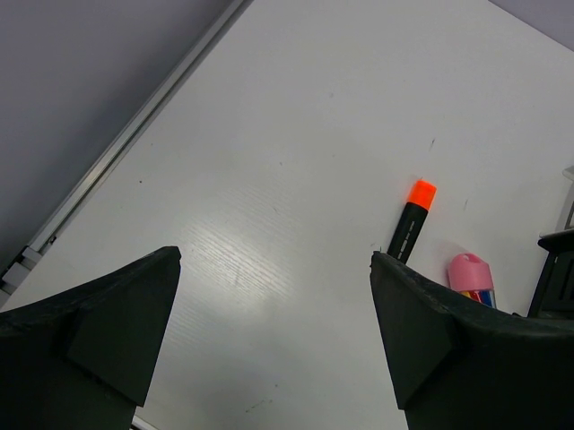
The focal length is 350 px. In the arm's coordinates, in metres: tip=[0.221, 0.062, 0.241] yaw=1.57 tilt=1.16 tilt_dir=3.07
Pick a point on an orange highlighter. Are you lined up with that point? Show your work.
Orange highlighter: at (421, 197)
Where the gripper would land if lowered vertically: (248, 292)
Error right in the image ≈ 0.195 m
Error up in the image ≈ 0.109 m
Image right, in the arm's axes = (cos(yaw), sin(yaw)) = (cos(1.57), sin(1.57)) = (0.001, 1.000)
Image up, in the arm's axes = (-sin(yaw), cos(yaw)) = (-1.000, 0.001)
Move = error right * image right + error up * image up = 0.195 * (0.001, 1.000) + 0.109 * (-1.000, 0.001) = (-0.109, 0.195) m
New position = tip + move = (0.221, 0.062) + (-0.109, 0.195) = (0.112, 0.257) m
Length of the move = sqrt((-0.109)^2 + 0.195^2) = 0.223 m
Lined up (within 0.02 m)? 0.223 >= 0.02, so no
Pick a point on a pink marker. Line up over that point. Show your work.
Pink marker: at (469, 272)
Where the gripper would land if lowered vertically: (248, 292)
Error right in the image ≈ 0.230 m
Error up in the image ≈ 0.020 m
Image right, in the arm's axes = (cos(yaw), sin(yaw)) = (cos(1.57), sin(1.57)) = (0.001, 1.000)
Image up, in the arm's axes = (-sin(yaw), cos(yaw)) = (-1.000, 0.001)
Move = error right * image right + error up * image up = 0.230 * (0.001, 1.000) + 0.020 * (-1.000, 0.001) = (-0.020, 0.230) m
New position = tip + move = (0.221, 0.062) + (-0.020, 0.230) = (0.201, 0.292) m
Length of the move = sqrt((-0.020)^2 + 0.230^2) = 0.231 m
Already lined up (within 0.02 m)? 0.231 >= 0.02, so no
